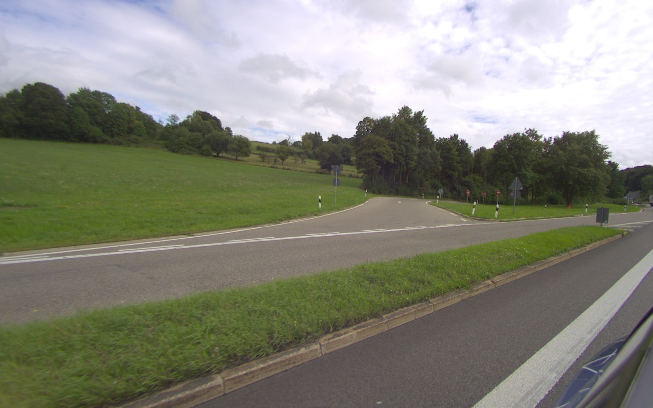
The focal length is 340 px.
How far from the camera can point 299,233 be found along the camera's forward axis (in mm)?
12379

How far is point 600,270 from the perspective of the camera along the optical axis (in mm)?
7389

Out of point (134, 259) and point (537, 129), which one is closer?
point (134, 259)

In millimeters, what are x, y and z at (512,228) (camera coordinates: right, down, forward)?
(9472, 1367, 16824)

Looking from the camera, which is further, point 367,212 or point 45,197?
point 367,212

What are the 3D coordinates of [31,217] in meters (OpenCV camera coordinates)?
(-10.18, 0.60, 11.84)

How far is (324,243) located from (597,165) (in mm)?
76549

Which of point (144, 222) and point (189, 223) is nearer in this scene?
point (144, 222)

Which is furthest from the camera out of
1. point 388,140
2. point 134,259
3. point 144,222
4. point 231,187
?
point 388,140

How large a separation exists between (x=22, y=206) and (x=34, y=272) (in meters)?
12.1

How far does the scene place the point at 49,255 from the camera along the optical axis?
7789 millimetres

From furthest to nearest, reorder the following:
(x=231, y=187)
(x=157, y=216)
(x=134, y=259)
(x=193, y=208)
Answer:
(x=231, y=187) → (x=193, y=208) → (x=157, y=216) → (x=134, y=259)

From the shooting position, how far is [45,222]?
11393 mm

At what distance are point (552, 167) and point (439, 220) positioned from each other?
6496cm

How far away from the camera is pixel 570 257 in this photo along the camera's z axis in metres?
8.90

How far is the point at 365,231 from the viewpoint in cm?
1381

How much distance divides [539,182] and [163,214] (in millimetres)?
76832

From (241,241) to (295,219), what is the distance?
7.50 m

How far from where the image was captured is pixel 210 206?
1844cm

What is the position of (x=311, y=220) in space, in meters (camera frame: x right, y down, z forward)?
(-0.53, 1.01, 17.11)

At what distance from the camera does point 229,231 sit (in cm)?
1250

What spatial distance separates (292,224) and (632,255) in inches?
460

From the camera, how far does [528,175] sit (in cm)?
6494
